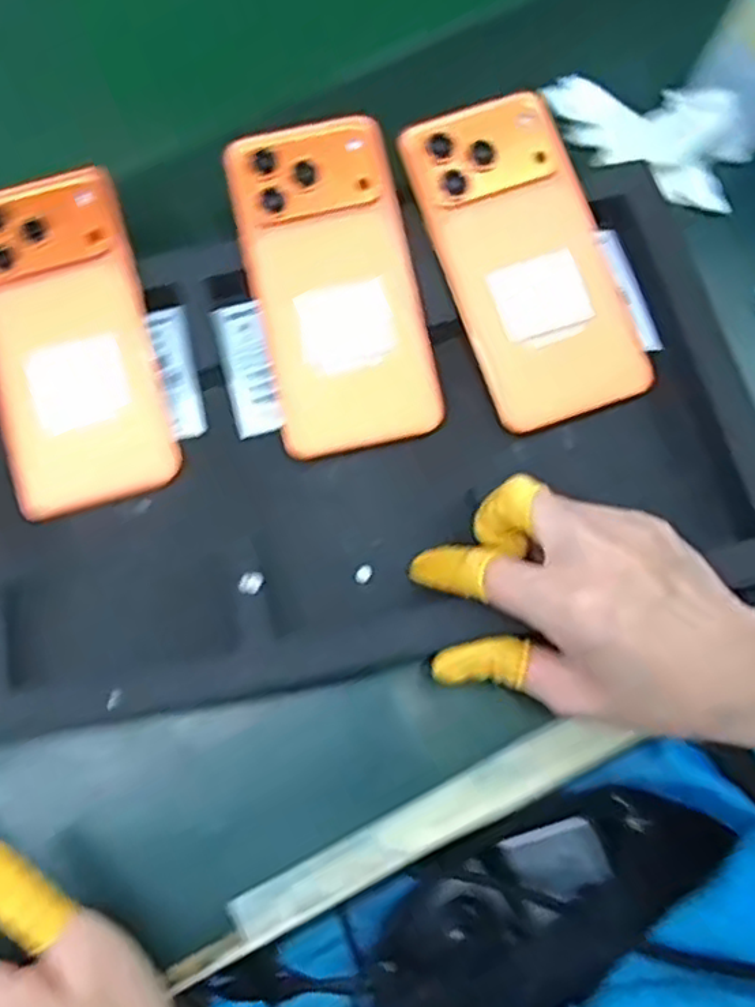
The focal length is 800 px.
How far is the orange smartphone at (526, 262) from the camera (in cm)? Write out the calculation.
Edge pixels: (468, 107), (588, 413)
Actual size across the line of sight ≈ 16.3 cm
Size in pixels = sqrt((588 - 468)^2 + (413 - 107)^2) = 329 px
Depth = focal length * actual size / size in pixels = 800 * 16.3 / 329 = 39.6 cm
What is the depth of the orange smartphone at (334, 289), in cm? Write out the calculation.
Edge pixels: (297, 127), (370, 448)
Actual size across the line of sight ≈ 16.2 cm
Size in pixels = sqrt((370 - 297)^2 + (448 - 127)^2) = 329 px
Depth = focal length * actual size / size in pixels = 800 * 16.2 / 329 = 39.4 cm
